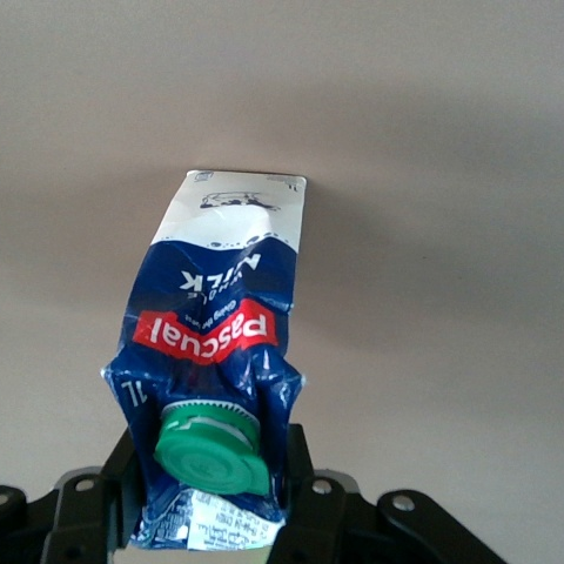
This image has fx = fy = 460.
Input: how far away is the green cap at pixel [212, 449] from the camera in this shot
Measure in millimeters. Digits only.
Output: 130
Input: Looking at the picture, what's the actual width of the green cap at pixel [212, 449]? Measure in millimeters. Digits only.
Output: 31
